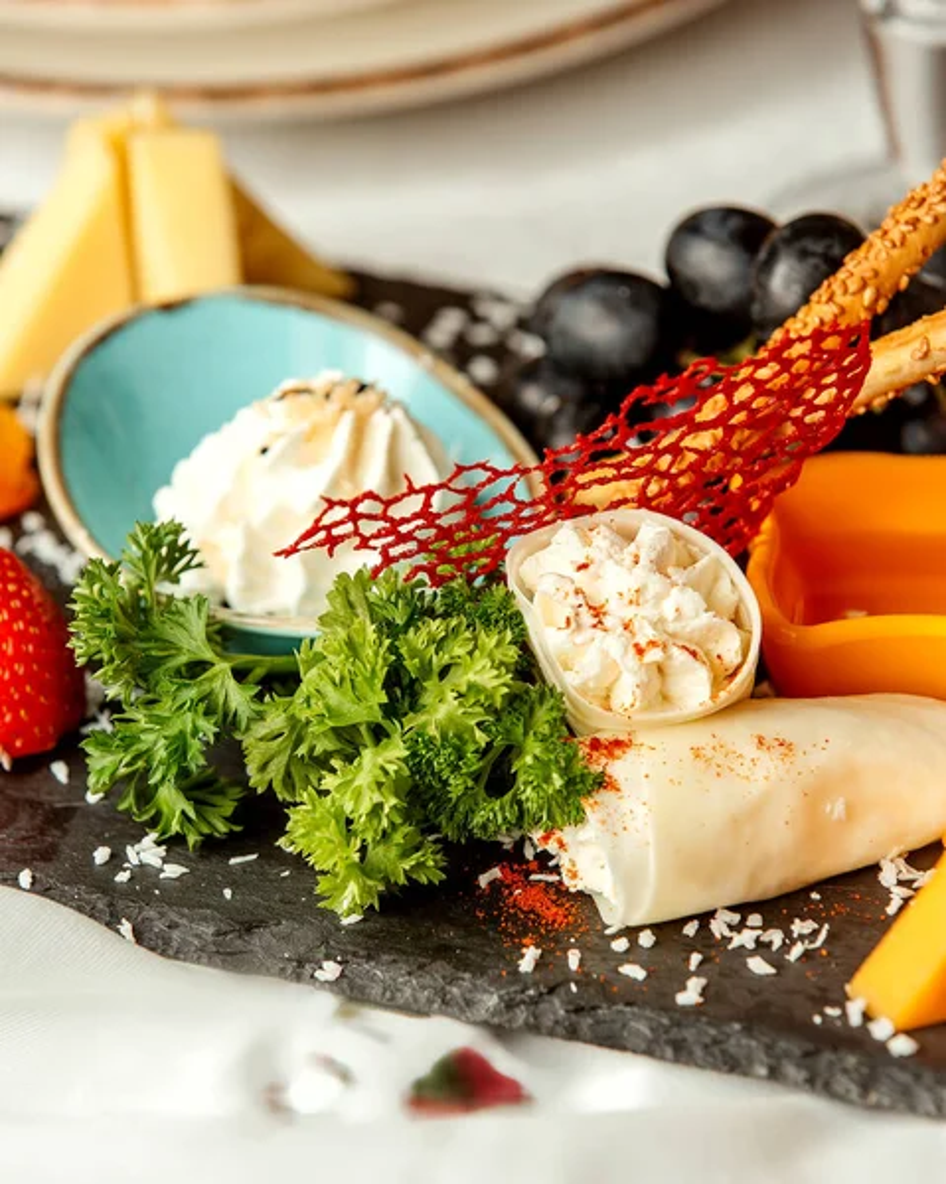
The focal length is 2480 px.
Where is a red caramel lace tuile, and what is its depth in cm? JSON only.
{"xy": [629, 464], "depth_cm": 37.1}
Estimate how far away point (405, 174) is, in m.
0.62
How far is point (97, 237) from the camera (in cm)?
48.8
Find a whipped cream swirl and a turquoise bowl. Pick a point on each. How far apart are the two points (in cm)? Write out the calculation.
Whipped cream swirl: pixel (293, 488), depth: about 39.4 cm
Turquoise bowl: pixel (204, 387), depth: about 45.7 cm
Gap in the image plane: about 3.0 cm
Depth gap = 45.7 - 39.4 = 6.3 cm
Straight-line distance = sqrt(gap in the image plane^2 + depth gap^2) = sqrt(3.0^2 + 6.3^2) = 7.0 cm
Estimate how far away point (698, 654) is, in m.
0.35
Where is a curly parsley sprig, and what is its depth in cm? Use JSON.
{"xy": [326, 721], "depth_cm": 35.1}
